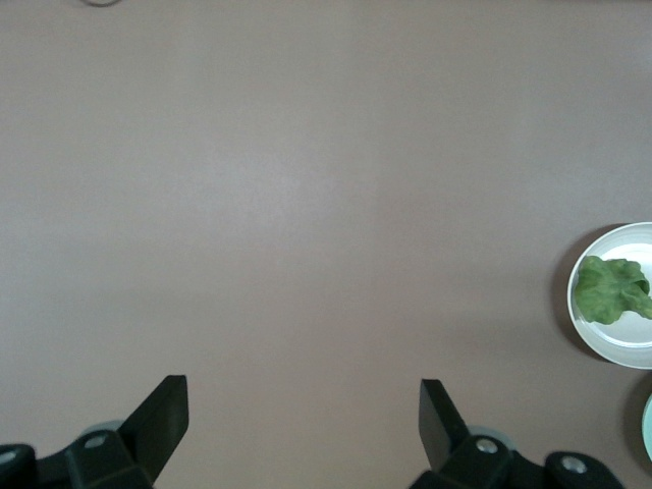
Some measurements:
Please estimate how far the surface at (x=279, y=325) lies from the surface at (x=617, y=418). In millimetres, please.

506

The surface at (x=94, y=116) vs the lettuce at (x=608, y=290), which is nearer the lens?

lettuce at (x=608, y=290)

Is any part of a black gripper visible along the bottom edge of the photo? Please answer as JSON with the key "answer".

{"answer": "yes"}

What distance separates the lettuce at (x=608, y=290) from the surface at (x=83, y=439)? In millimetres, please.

607

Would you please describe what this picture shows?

Two black gripper fingers reach in from the bottom edge over a plain, light greyish-beige surface, with a white dish holding a green leaf at the right and part of another pale round object below it.

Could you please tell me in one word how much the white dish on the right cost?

Unknown

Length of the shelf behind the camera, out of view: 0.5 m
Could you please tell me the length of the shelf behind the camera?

The shelf behind the camera is 0.5 m long.

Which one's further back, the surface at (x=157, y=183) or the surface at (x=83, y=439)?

surface at (x=157, y=183)

